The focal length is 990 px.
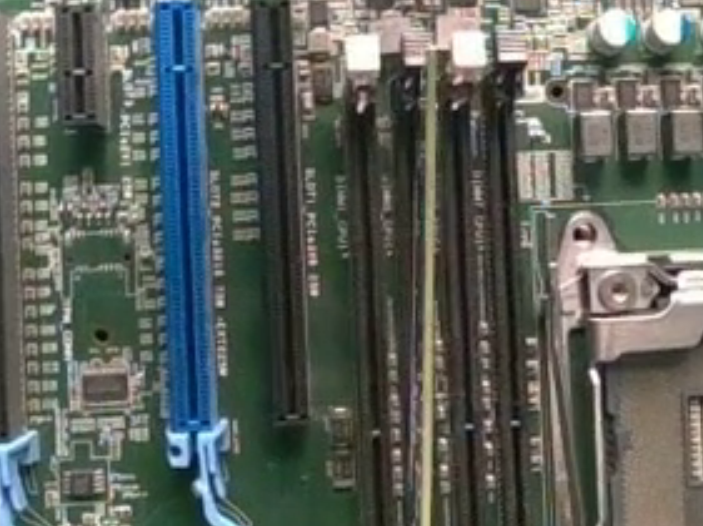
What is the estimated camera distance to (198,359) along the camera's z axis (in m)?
0.208

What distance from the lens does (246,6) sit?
0.216m

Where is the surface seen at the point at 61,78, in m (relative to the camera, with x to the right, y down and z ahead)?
(-0.061, -0.039, 0.206)

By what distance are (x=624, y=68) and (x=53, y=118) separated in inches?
5.04

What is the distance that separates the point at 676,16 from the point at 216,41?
0.103 metres

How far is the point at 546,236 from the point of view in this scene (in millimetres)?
221

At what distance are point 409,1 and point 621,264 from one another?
0.248 feet

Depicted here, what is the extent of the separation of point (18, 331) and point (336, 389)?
69mm

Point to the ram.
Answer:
(434, 354)

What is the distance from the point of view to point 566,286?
0.220 m

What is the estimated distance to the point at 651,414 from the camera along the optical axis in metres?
0.221

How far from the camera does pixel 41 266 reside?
0.215 metres

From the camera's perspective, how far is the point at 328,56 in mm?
217

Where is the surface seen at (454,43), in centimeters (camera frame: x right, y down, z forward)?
(2.1, -4.5, 20.1)

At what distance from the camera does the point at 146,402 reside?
217 millimetres
